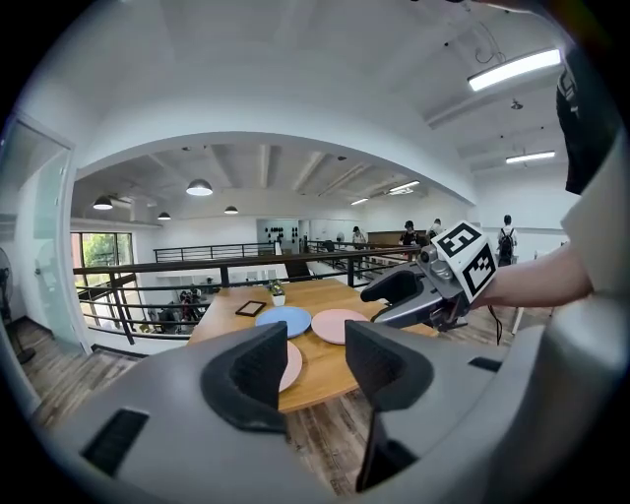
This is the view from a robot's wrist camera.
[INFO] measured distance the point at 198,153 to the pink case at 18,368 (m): Not in this picture
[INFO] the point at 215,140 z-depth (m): 1.03
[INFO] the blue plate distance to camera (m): 0.65
